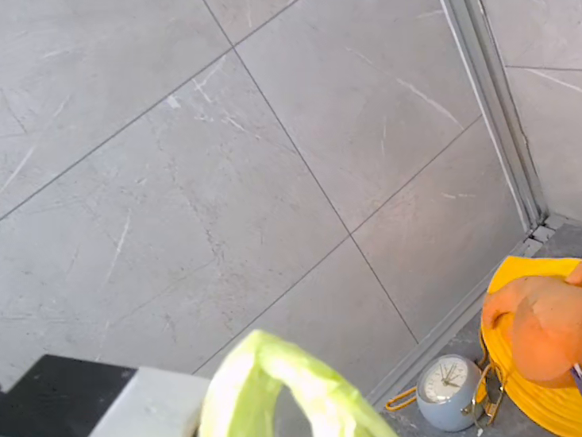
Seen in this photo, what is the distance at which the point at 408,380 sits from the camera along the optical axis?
0.733 m

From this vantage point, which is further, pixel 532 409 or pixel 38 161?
pixel 38 161

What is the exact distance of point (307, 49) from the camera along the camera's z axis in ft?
2.201

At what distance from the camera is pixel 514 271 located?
0.717 m

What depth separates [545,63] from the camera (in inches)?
25.82

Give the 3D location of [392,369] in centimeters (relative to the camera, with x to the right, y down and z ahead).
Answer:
(15.8, 21.9, 80.3)

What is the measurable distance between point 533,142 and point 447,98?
14.8cm

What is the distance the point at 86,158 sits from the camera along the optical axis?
2.029ft

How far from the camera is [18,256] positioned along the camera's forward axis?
61.5 cm

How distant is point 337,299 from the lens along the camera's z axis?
749 mm

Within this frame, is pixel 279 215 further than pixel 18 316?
Yes

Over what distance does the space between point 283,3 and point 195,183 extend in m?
0.209

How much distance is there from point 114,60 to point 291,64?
0.583 feet

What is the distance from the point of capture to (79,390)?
138mm

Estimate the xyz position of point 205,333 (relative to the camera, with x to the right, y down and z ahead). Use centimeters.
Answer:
(-9.7, 13.5, 69.5)

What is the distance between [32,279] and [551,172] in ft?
2.179

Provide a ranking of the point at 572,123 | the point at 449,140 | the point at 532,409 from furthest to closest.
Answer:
1. the point at 449,140
2. the point at 572,123
3. the point at 532,409

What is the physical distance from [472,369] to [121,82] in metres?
0.463

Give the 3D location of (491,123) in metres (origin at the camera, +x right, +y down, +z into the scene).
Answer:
(0.298, -0.133, 0.773)

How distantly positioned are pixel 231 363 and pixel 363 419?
2.9cm

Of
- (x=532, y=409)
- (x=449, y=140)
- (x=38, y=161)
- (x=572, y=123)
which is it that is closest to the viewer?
(x=532, y=409)

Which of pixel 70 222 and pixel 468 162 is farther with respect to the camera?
pixel 468 162

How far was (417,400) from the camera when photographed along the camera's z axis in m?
0.672
